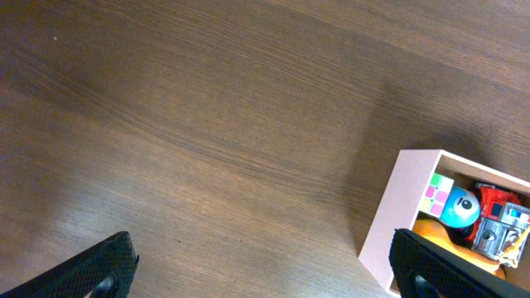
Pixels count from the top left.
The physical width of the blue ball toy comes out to 1.8 inches.
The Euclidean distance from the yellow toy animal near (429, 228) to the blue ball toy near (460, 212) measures 1.9 inches.
